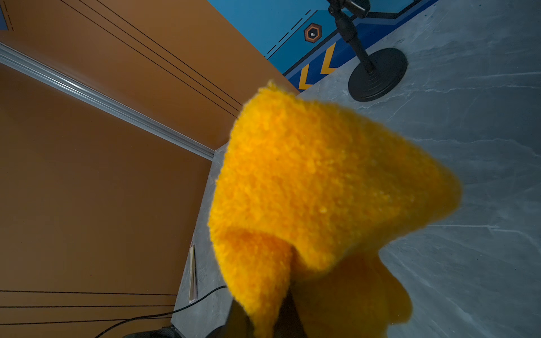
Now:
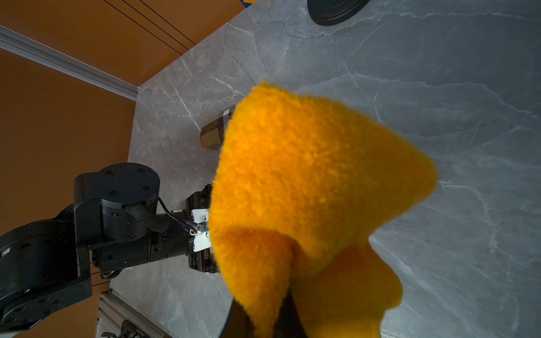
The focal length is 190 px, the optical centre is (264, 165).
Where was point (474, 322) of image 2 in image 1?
out of view
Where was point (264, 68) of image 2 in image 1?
hidden
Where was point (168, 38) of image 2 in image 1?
hidden
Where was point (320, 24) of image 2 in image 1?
[360, 100]
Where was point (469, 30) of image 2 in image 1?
[489, 99]
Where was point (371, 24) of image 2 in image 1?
[402, 99]
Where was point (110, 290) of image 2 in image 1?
[170, 325]
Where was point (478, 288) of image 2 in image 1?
out of view
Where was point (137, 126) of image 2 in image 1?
[210, 179]
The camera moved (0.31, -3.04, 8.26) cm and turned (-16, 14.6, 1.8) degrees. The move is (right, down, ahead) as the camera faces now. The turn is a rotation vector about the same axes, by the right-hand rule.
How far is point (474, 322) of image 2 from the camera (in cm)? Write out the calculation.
Same point in image 1: out of view, so can't triangulate
Depth by eye ≈ 18.3 cm
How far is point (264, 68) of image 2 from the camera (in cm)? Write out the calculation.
Same point in image 1: hidden, so can't triangulate
Depth by eye ≈ 39.2 cm
